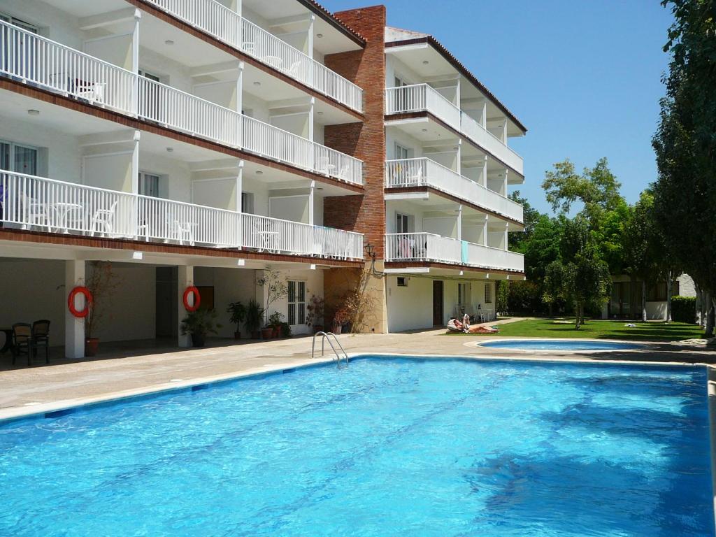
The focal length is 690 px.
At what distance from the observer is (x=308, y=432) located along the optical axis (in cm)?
1038

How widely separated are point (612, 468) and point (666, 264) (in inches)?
1325

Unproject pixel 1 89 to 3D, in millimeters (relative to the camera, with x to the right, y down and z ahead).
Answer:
(-7002, -3518, 13531)

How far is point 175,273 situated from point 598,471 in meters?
21.0

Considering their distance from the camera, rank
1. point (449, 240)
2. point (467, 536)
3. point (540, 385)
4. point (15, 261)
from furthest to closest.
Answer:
point (449, 240) > point (15, 261) > point (540, 385) > point (467, 536)

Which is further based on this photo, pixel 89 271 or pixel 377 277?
pixel 377 277

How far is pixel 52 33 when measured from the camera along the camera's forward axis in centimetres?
1678

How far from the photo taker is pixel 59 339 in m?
22.2

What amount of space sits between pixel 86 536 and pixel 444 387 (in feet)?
30.4

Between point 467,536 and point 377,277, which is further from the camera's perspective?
point 377,277

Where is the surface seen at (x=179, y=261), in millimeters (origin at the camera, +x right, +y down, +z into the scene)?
(-5378, -221, 20766)

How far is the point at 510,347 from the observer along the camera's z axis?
77.7ft

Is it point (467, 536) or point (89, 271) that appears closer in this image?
point (467, 536)

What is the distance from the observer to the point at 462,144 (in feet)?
115

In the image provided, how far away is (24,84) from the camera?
45.8 ft

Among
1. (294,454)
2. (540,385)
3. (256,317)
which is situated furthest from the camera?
(256,317)

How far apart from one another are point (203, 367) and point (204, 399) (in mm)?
3247

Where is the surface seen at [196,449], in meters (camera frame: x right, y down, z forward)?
(-2.16, 2.42, 9.23)

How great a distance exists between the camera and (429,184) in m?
28.9

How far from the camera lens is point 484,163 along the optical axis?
125ft

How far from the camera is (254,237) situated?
69.5 ft

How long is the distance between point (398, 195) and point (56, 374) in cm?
1763

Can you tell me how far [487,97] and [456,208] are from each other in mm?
8525
